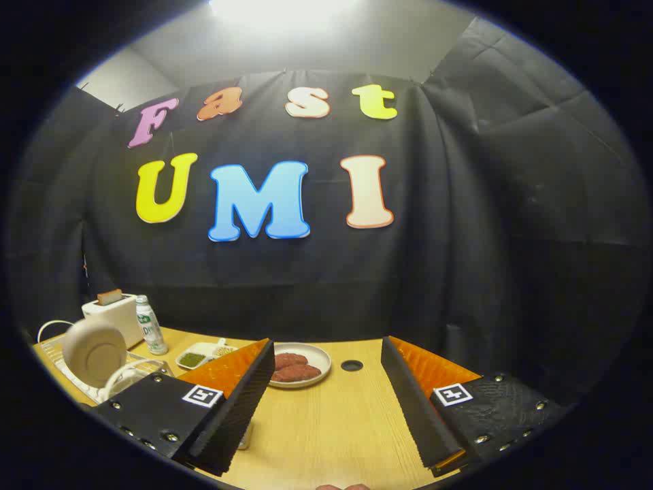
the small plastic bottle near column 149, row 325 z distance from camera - 41 centimeters
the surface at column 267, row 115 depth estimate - 70 centimeters
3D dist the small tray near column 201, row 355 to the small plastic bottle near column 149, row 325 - 17 centimeters
